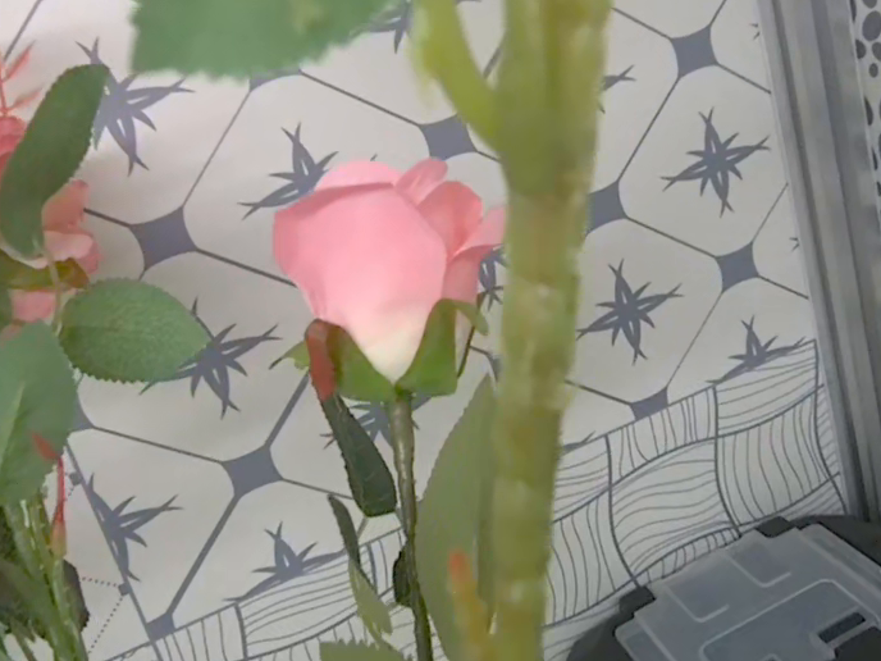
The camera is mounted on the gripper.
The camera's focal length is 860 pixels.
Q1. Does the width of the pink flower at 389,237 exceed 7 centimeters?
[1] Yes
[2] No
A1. [2]

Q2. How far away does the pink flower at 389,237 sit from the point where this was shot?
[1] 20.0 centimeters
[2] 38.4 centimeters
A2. [1]

